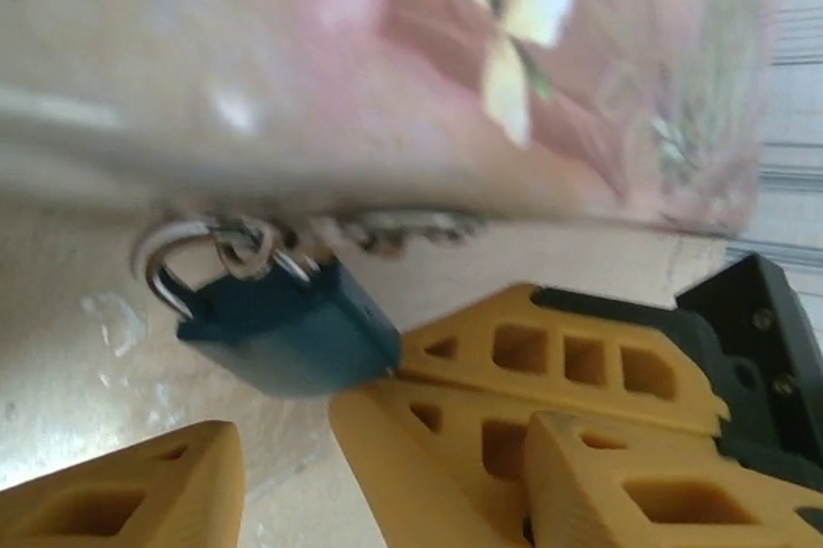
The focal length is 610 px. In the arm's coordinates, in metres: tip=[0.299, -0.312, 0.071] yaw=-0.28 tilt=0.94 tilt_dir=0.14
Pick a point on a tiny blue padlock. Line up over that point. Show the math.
Tiny blue padlock: pixel (297, 338)
Going straight down, the gripper lands at: (177, 363)
Error right in the image ≈ -0.013 m (as if seen from straight overhead; perspective puts the point's pixel right of the landing spot)
Error up in the image ≈ 0.019 m
Image right, in the arm's axes = (cos(yaw), sin(yaw)) = (cos(-0.28), sin(-0.28)) = (0.961, -0.276)
Image up, in the arm's axes = (-sin(yaw), cos(yaw)) = (0.276, 0.961)
Move = error right × image right + error up × image up = -0.013 × (0.961, -0.276) + 0.019 × (0.276, 0.961) = (-0.007, 0.022) m
New position = tip + move = (0.299, -0.312) + (-0.007, 0.022) = (0.292, -0.290) m
Length of the move = √((-0.007)² + 0.022²) = 0.023 m
Lined up before the move (within 0.02 m)? 0.023 ≥ 0.02, so no
